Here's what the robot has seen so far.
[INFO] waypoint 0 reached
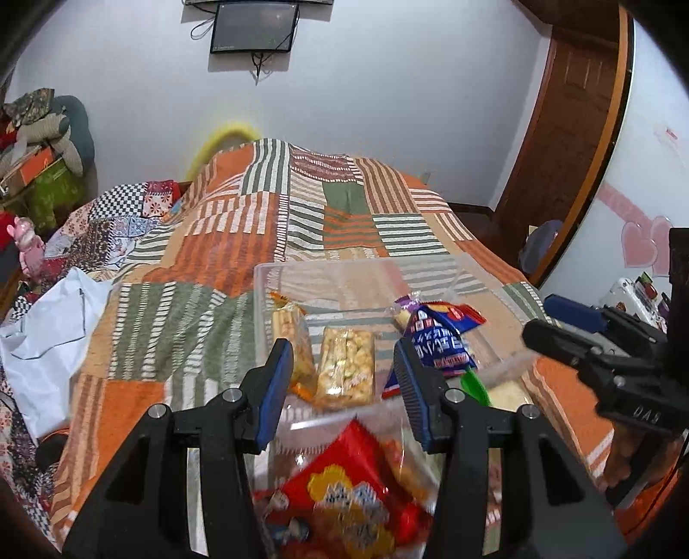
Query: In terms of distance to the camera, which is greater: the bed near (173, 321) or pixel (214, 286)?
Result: Of the bed near (173, 321) and pixel (214, 286), the camera is farther from pixel (214, 286).
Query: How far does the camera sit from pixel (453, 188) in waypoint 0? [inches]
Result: Seen from the camera, pixel (453, 188) in waypoint 0 lies at a depth of 73.0 inches.
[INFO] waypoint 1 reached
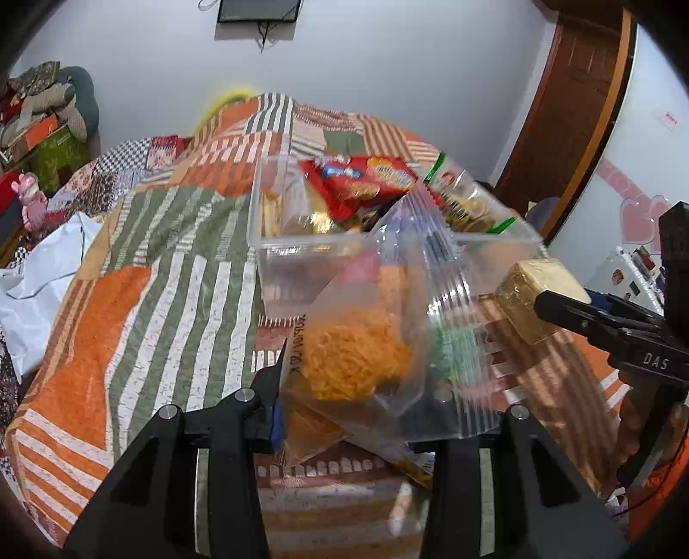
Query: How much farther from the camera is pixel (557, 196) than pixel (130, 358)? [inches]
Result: The range offset of pixel (557, 196) beyond pixel (130, 358) is 49.2 inches.
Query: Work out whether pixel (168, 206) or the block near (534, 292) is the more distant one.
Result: Of pixel (168, 206) and the block near (534, 292), the one sitting further away is pixel (168, 206).
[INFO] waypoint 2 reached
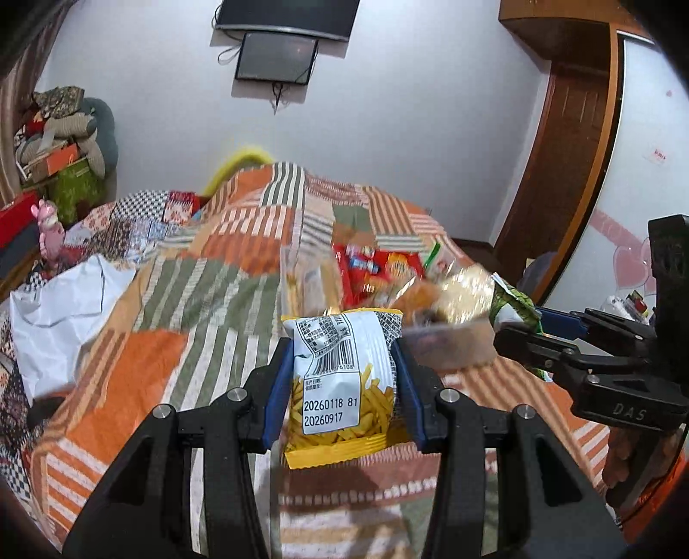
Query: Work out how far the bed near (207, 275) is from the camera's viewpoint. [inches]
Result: The bed near (207, 275) lies at roughly 12.1 inches from the camera.
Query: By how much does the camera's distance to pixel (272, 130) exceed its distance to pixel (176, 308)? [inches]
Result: The extra depth of pixel (272, 130) over pixel (176, 308) is 39.0 inches.
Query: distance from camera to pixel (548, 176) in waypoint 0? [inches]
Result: The depth of pixel (548, 176) in waypoint 0 is 55.8 inches.
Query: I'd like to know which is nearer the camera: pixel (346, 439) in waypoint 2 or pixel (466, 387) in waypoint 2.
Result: Between pixel (346, 439) in waypoint 2 and pixel (466, 387) in waypoint 2, the lens is nearest to pixel (346, 439) in waypoint 2.
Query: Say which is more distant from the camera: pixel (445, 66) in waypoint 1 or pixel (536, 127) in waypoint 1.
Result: Of pixel (445, 66) in waypoint 1 and pixel (536, 127) in waypoint 1, the one sitting further away is pixel (536, 127) in waypoint 1.
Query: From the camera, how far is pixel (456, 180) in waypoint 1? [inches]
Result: The range from the camera to pixel (456, 180) in waypoint 1 is 9.9 inches.
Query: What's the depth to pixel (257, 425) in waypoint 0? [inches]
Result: The distance between the lens and pixel (257, 425) in waypoint 0 is 2.6 inches.
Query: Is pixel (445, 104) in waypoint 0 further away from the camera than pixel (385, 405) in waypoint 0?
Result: yes
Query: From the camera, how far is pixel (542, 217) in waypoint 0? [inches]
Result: Seen from the camera, pixel (542, 217) in waypoint 0 lies at a depth of 61.1 inches.
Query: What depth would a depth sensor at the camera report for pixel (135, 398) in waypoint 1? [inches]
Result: From the lens, pixel (135, 398) in waypoint 1 is about 4.4 inches away.
